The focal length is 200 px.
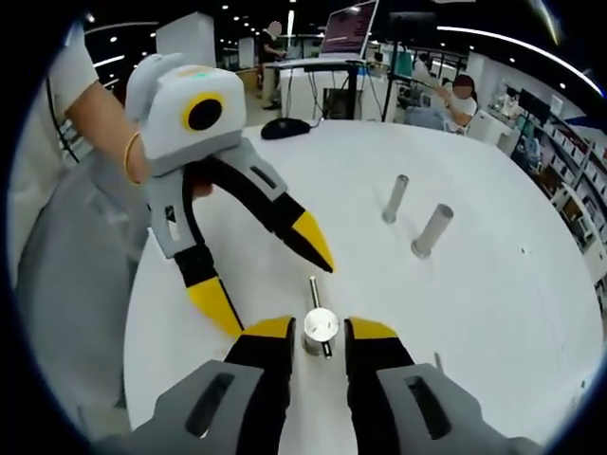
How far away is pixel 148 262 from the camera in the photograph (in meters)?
0.187

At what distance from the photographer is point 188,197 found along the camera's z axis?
11.4cm

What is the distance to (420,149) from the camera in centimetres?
39.9

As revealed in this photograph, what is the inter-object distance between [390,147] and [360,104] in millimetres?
1780

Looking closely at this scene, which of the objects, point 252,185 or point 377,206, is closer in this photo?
point 252,185

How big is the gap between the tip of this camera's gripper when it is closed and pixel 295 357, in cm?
4.7

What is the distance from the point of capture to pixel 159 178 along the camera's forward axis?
0.340 ft

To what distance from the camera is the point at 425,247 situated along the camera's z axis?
0.640ft

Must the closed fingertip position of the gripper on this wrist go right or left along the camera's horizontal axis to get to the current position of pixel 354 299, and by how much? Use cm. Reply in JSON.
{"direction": "right", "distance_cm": 3.3}

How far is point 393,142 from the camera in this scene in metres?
0.406

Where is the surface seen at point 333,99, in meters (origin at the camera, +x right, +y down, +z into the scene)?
(0.224, -1.524, 1.956)

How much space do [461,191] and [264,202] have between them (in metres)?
0.356

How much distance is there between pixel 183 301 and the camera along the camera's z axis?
16.2 centimetres

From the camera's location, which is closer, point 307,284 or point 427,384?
point 427,384

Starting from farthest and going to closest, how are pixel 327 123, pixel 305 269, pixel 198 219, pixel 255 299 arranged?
pixel 327 123, pixel 198 219, pixel 305 269, pixel 255 299

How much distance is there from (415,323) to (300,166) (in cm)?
27.8

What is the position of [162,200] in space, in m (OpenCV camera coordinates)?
(-0.098, -0.020, 0.102)

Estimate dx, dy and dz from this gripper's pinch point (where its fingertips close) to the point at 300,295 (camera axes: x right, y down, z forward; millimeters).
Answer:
(-17, -3, 51)

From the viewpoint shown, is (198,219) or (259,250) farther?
(198,219)

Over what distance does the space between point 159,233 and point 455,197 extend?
393mm

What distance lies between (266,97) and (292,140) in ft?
11.291

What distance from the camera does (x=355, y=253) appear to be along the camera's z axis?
0.208 metres

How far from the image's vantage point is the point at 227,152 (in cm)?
13.6

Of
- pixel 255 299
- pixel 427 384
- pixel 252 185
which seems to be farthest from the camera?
pixel 255 299

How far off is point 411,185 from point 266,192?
25.2 centimetres

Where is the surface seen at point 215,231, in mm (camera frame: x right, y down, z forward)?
(-119, 1, 223)

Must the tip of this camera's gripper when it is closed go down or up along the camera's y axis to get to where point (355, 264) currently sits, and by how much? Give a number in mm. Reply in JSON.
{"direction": "up", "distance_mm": 27}
